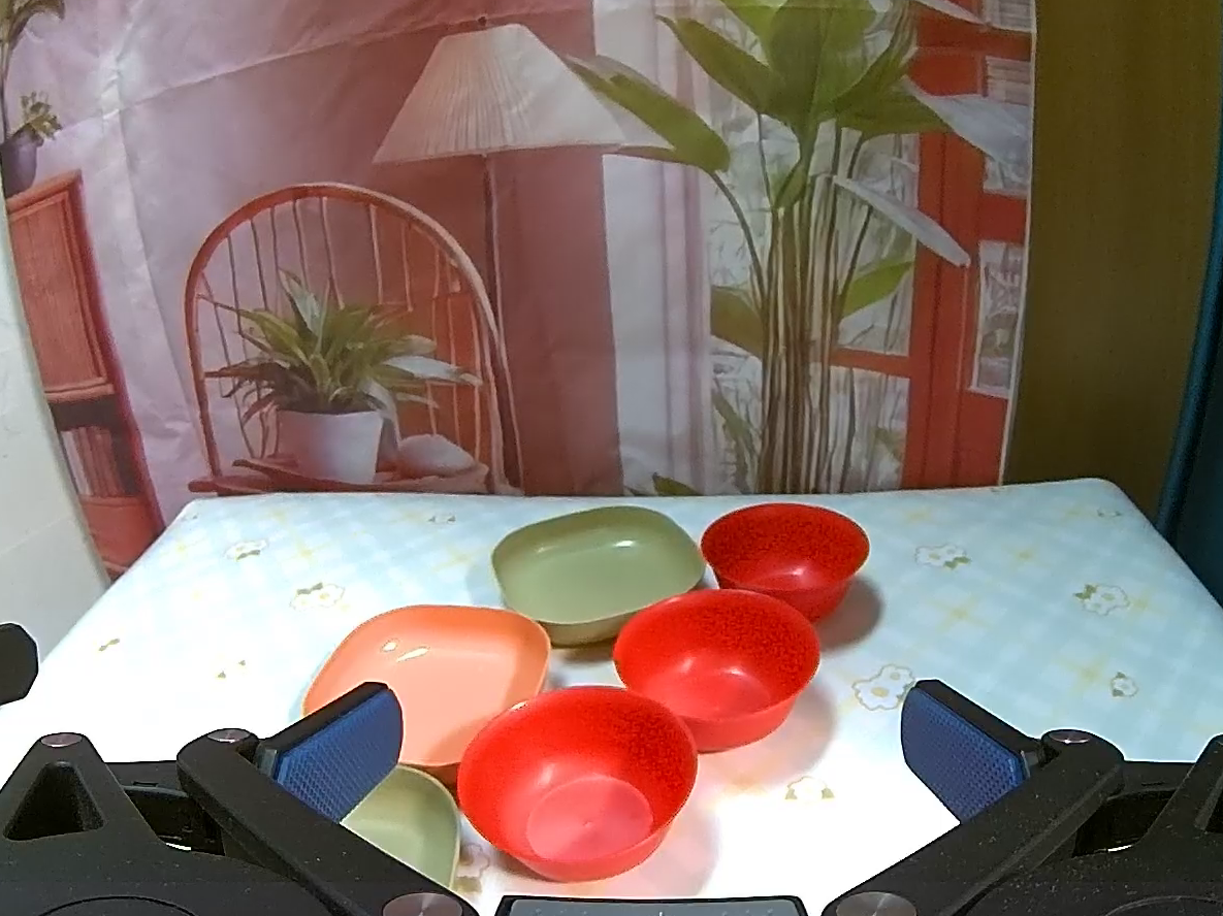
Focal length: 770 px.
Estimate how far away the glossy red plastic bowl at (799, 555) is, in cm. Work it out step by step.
Physical span ≈ 10.9 cm
Opposite edges: (712, 523), (852, 577)
Span in pixels = √((852 − 712)² + (577 − 523)²) = 150 px
Depth = focal length × physical span / span in pixels = 770 × 10.9 / 150 = 56.0 cm
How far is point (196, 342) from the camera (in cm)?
78.4
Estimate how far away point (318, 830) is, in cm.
6.7
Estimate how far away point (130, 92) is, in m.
0.64
